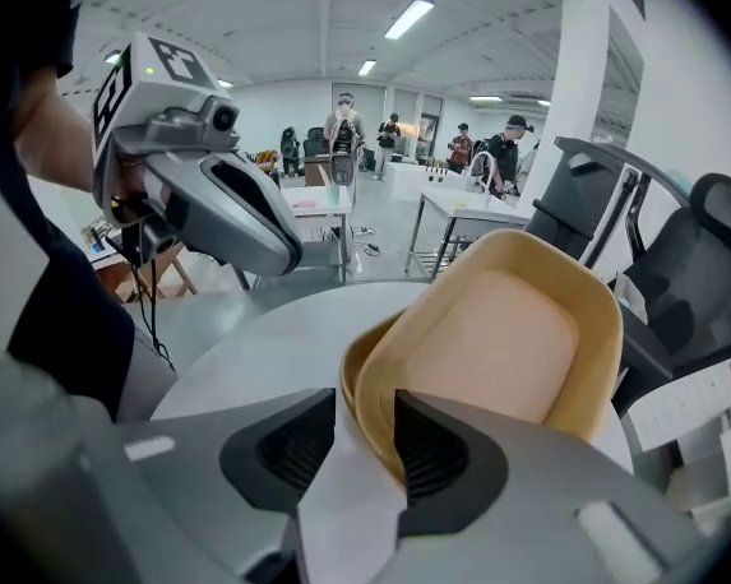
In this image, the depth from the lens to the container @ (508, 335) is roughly 0.127 m.
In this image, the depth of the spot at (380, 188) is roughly 3.776 m.
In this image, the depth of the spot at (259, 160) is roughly 4.277 m.
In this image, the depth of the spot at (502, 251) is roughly 0.128 m.
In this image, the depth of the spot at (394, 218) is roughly 2.704 m.
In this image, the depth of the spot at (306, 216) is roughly 0.891 m.
